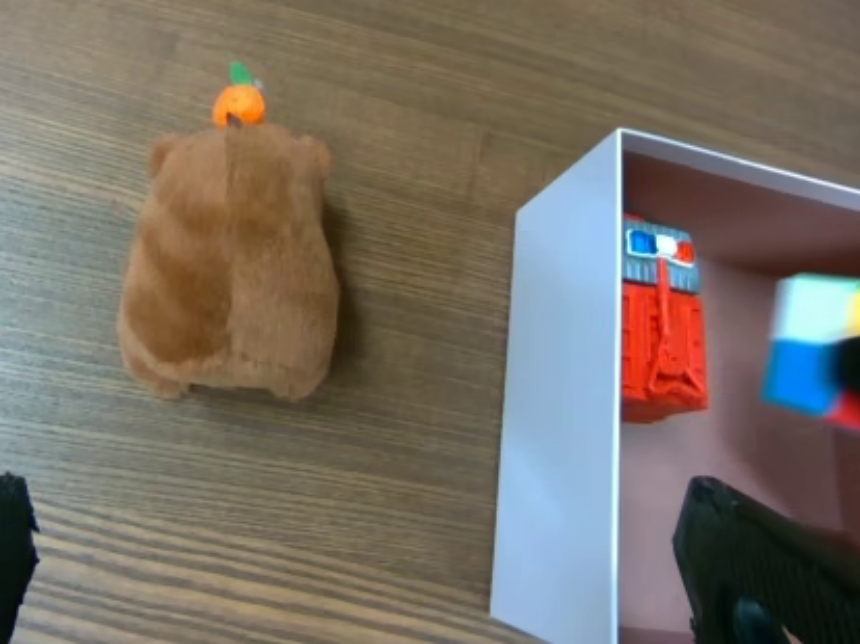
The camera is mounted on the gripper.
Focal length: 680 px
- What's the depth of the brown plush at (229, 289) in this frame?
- 218 millimeters
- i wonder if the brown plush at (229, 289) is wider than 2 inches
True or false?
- true
